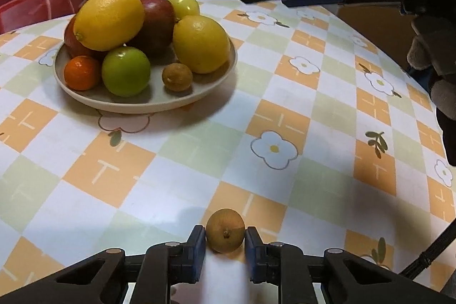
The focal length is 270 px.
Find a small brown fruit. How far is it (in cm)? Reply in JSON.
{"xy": [224, 230], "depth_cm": 15.2}
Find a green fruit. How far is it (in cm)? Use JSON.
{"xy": [126, 71], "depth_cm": 20.2}
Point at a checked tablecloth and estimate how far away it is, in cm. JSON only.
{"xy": [156, 163], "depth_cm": 20.4}
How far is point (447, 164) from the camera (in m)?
0.279
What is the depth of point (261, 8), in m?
0.425
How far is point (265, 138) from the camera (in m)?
0.238
